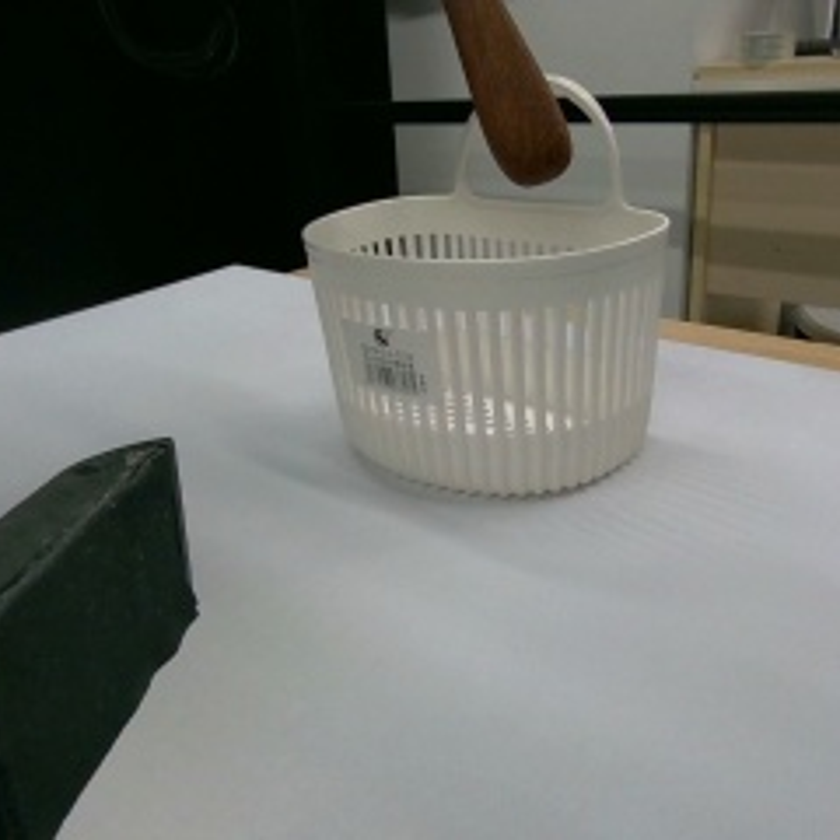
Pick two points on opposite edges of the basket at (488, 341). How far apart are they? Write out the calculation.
Physical size ~ 16.4 cm
Edge pixels: (339, 418), (665, 220)
Size in the image = sqrt((665 - 339)**2 + (418 - 220)**2) = 381 px
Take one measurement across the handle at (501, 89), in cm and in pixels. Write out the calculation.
Physical size ~ 2.6 cm
Edge pixels: (474, 100), (542, 73)
Size in the image = sqrt((542 - 474)**2 + (100 - 73)**2) = 73 px
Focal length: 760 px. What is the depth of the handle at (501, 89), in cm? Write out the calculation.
Depth = focal length * physical size / size in the image = 760 * 2.6 / 73 = 27.1 cm
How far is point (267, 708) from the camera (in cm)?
21.8
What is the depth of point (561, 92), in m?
0.33
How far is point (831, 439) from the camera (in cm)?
34.4
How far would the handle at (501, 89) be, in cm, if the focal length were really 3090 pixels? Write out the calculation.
Depth = focal length * physical size / size in the image = 3090 * 2.6 / 73 = 110.1 cm
